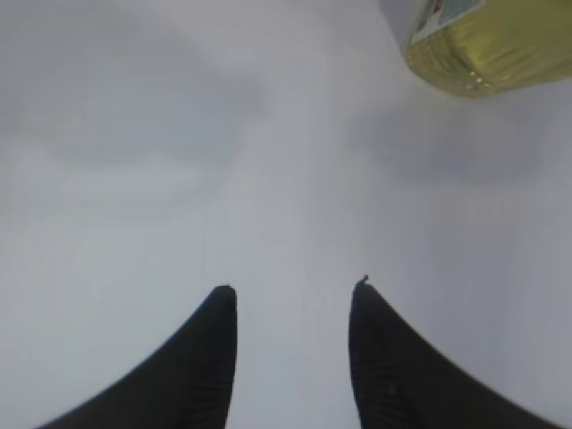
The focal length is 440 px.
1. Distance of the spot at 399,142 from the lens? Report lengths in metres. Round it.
0.27 m
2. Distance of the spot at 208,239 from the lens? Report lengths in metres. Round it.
0.27 m
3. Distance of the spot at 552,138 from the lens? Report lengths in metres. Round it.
0.28 m
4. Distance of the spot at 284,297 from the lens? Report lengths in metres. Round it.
0.27 m
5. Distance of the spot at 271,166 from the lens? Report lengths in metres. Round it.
0.26 m
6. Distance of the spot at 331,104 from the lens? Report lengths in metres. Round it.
0.26 m
